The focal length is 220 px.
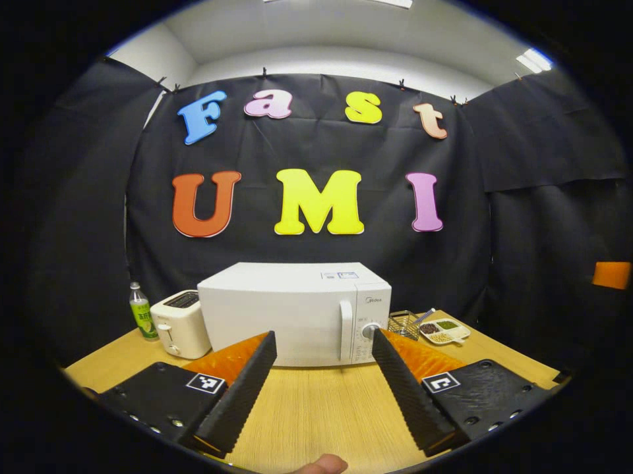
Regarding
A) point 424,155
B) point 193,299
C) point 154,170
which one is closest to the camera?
point 193,299

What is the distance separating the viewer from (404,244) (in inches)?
31.63

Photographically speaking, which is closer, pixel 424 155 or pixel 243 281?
pixel 243 281

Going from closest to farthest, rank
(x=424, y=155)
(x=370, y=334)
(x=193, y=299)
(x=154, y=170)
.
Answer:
(x=370, y=334), (x=193, y=299), (x=154, y=170), (x=424, y=155)

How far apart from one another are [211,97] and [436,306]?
163.5cm

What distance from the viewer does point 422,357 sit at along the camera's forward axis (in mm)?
89

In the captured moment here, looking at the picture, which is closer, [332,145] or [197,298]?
[197,298]

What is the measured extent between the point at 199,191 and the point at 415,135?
1020mm

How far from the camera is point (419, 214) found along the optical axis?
0.80m

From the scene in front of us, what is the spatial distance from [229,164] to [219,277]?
1.853 feet

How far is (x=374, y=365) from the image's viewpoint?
0.41m

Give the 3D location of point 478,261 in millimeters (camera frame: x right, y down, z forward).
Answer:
(820, 140, 834)

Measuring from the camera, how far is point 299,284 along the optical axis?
42.2cm

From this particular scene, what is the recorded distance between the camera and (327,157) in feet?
2.69

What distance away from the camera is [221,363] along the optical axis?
3.47 inches

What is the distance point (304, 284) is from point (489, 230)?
1031 millimetres

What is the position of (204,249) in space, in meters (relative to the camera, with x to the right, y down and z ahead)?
(-0.440, 0.052, 0.745)

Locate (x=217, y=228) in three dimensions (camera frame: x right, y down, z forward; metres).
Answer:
(-0.381, -0.040, 0.751)

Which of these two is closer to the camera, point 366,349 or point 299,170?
point 366,349

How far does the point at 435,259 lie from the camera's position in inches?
32.48

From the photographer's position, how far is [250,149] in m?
0.78

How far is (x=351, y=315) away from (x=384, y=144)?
83.5 cm

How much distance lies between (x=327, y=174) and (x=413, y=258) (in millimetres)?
532
